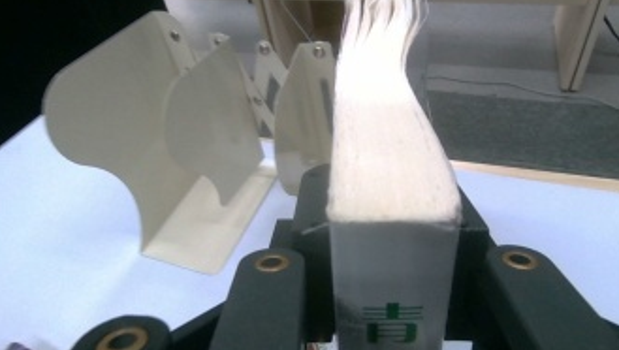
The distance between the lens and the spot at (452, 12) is 79.8 inches.
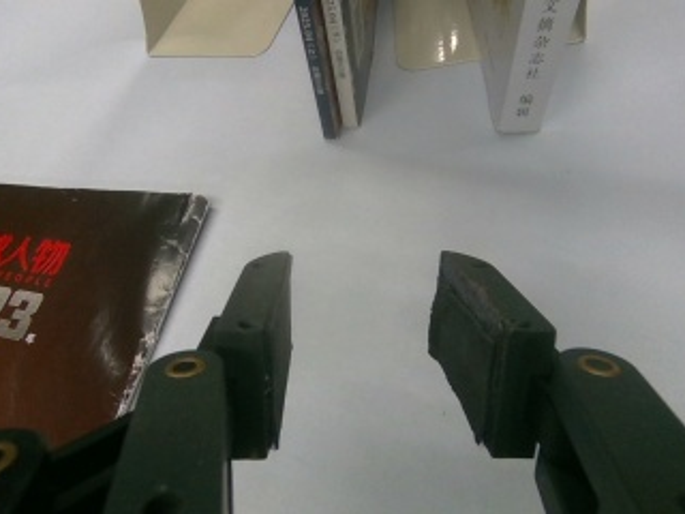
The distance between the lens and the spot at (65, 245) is 8.5 inches.
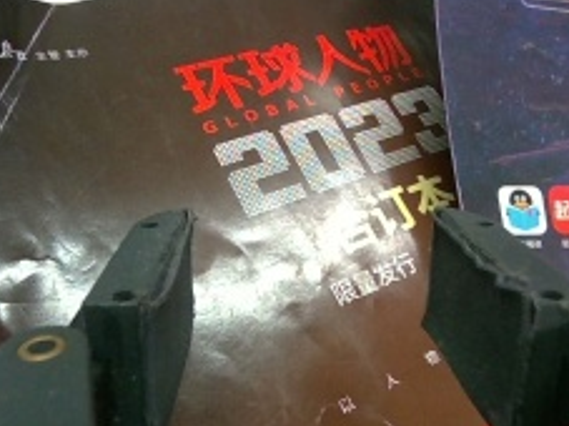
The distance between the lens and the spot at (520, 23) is 6.2 inches.
